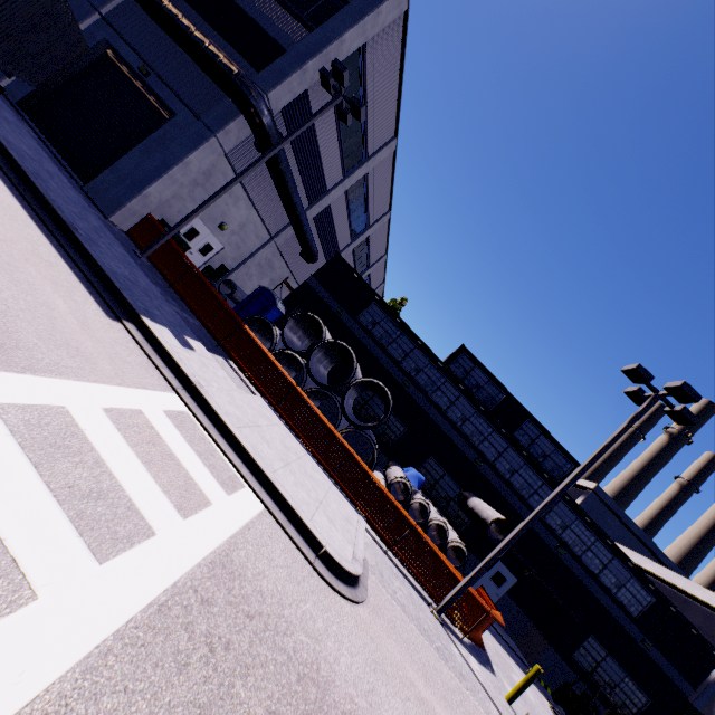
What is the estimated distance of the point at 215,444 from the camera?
22.7 ft

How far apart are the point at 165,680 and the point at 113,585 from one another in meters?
0.87

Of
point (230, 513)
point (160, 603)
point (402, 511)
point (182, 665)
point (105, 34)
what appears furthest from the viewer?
point (105, 34)

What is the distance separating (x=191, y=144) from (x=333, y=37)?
22.9 feet

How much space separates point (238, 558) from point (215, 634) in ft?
4.19

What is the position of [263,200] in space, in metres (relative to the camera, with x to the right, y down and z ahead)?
(-4.86, -8.09, 18.42)

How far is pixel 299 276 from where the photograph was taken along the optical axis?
28.1 metres

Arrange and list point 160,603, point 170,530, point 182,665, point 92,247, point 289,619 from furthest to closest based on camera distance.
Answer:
point 92,247, point 289,619, point 170,530, point 160,603, point 182,665

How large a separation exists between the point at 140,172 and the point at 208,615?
1509cm

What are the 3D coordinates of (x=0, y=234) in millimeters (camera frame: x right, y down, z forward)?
(-5963, -2062, 5973)

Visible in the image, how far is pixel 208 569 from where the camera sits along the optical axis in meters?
4.21

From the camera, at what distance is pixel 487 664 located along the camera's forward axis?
11672 mm

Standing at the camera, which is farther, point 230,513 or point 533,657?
point 533,657

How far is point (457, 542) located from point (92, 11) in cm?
2633

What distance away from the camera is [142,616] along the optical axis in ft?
10.1

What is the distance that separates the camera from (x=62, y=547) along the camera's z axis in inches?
116

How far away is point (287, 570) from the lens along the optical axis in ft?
18.7

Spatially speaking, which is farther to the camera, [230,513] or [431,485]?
[431,485]

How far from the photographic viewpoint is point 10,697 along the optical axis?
2057 millimetres

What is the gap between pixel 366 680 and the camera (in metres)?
5.27

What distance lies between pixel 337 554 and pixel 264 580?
2519 mm

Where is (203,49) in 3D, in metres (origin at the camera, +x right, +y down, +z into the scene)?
(-5.45, -10.92, 12.68)
